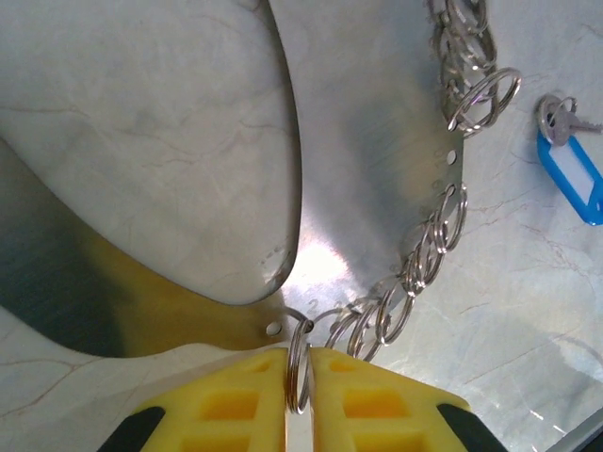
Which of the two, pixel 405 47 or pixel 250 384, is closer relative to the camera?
pixel 250 384

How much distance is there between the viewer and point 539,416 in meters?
0.213

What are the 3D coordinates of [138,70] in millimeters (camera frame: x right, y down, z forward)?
(-28, -28, 66)

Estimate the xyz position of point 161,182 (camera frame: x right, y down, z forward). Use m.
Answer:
(-0.027, -0.009, 0.073)

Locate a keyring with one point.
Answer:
(300, 363)

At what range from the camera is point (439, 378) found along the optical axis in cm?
14.6

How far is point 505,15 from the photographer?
11.0 centimetres

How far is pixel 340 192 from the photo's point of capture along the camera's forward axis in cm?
9.6

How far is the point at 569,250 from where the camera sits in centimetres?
17.4

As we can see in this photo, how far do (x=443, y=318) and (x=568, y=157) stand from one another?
0.248 ft

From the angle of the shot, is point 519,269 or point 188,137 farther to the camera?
point 519,269

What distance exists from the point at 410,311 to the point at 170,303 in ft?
0.258

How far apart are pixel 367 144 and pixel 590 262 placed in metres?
0.169

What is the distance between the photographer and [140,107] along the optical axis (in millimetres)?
68

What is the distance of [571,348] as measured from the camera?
0.210 metres

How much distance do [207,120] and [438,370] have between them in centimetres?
12.8

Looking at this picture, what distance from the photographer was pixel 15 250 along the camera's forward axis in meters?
0.064
